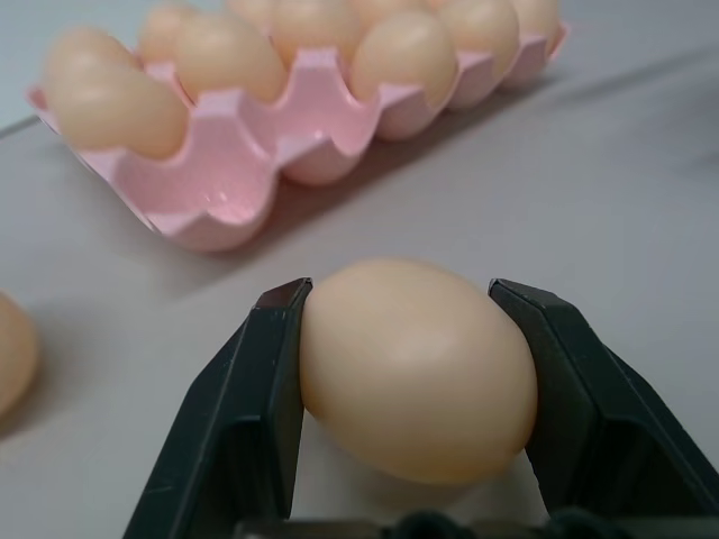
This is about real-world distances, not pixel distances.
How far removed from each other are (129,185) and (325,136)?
6.4 centimetres

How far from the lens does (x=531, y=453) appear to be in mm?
77

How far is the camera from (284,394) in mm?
68

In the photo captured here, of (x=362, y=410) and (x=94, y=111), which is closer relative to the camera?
(x=362, y=410)

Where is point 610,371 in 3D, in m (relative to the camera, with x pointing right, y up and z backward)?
(0.039, -0.015, -0.067)

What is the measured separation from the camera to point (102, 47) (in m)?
0.176

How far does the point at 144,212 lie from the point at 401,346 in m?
0.102

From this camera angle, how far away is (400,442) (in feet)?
0.237

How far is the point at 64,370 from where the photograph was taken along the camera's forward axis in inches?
4.62

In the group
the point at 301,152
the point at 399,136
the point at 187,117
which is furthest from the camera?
the point at 399,136

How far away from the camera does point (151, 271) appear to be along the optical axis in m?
0.145

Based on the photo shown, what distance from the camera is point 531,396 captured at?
0.074 m

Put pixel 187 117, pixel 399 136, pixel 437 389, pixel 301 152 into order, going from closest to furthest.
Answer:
pixel 437 389 → pixel 301 152 → pixel 187 117 → pixel 399 136

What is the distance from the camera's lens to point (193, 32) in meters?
0.166

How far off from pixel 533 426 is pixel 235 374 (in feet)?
0.167

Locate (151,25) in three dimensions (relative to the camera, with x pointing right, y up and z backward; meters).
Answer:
(-0.088, 0.105, -0.185)

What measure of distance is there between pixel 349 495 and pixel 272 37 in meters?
0.182

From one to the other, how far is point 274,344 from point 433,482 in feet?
0.119

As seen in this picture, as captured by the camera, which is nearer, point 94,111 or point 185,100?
point 94,111

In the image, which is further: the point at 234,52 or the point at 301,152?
the point at 234,52

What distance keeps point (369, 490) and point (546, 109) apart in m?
0.202

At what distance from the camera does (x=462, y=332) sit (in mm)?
74

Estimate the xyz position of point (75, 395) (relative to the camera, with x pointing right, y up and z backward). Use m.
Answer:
(-0.073, -0.032, -0.112)
